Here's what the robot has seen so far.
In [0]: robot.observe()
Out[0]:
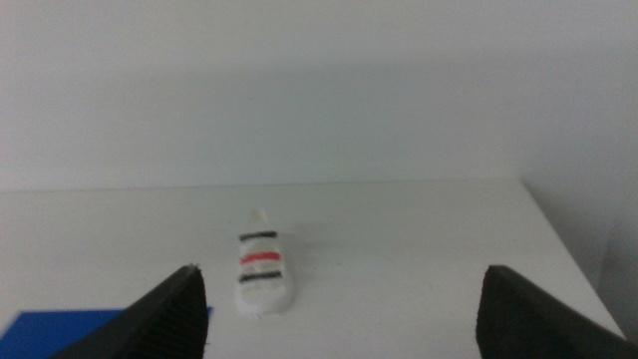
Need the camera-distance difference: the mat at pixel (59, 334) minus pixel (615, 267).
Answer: Approx. -248 millimetres.
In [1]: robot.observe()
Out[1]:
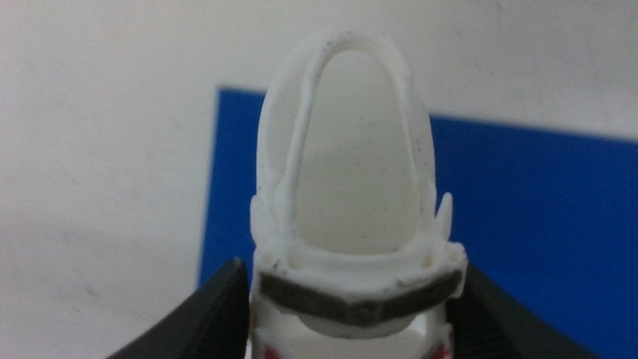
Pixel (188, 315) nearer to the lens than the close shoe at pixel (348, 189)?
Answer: Yes.
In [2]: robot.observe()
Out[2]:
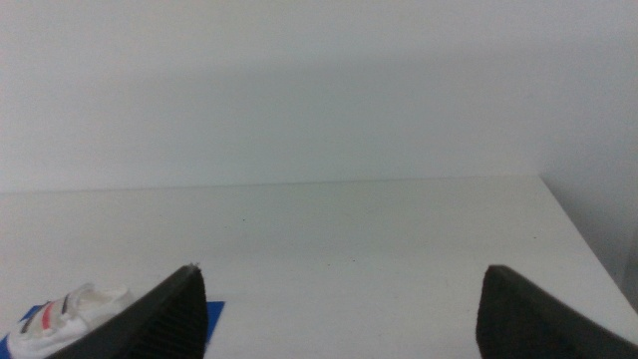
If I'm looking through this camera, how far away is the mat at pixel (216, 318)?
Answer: Approx. 414 millimetres.
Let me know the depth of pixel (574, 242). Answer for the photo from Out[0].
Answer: Approx. 672 millimetres.
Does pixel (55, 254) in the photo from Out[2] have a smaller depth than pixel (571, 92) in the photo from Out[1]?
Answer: No.
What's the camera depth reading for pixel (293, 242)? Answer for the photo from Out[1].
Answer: Approx. 111 millimetres.
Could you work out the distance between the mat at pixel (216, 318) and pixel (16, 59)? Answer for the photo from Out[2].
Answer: Approx. 482 millimetres.
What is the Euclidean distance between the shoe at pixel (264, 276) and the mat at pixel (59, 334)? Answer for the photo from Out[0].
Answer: Approx. 194 millimetres.
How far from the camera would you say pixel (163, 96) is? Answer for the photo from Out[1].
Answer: Approx. 195 millimetres.
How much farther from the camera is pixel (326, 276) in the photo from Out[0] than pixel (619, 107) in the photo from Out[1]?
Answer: 281 millimetres.
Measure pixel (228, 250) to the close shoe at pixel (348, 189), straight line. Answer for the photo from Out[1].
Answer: Approx. 87 millimetres.
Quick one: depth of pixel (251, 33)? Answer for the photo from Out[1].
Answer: Approx. 193 millimetres.
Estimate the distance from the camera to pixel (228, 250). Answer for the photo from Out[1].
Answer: Approx. 186 millimetres.
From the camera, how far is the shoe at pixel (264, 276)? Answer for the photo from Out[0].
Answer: Approx. 452 millimetres.
